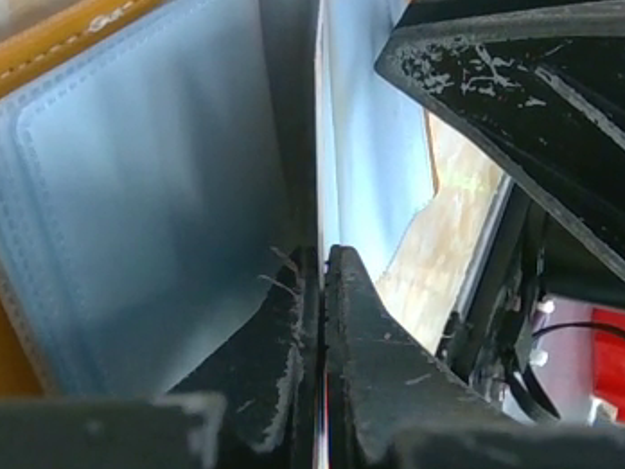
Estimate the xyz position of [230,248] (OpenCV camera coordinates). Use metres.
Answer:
(-0.014, 0.002, 0.139)

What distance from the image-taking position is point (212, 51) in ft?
0.41

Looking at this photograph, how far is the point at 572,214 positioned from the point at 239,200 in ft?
0.26

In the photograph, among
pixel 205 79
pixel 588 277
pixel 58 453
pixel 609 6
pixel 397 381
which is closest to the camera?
pixel 58 453

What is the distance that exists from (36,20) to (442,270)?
21.3cm

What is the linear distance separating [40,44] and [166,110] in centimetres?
2.1

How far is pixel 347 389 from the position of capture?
0.276 feet

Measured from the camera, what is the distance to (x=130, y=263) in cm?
11.5

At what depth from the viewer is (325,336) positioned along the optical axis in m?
0.10

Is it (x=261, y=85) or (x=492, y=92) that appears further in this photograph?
(x=492, y=92)

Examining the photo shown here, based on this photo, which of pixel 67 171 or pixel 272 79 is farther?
pixel 272 79

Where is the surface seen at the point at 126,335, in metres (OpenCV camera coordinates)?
(-0.027, 0.015, 0.117)

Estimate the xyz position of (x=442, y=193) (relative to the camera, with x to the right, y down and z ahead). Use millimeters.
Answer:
(47, -15, 277)

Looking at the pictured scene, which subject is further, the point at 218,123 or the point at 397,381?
the point at 218,123

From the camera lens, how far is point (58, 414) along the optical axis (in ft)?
0.12

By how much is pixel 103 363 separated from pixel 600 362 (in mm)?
669

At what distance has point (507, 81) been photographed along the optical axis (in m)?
0.17

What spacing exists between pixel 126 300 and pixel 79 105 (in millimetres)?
31

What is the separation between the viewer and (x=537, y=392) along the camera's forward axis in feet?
1.29

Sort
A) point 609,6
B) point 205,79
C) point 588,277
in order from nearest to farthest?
point 205,79 → point 609,6 → point 588,277

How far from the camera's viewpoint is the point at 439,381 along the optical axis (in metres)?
0.09

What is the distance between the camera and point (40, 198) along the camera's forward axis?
0.320ft

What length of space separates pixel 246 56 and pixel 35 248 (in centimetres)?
5.4
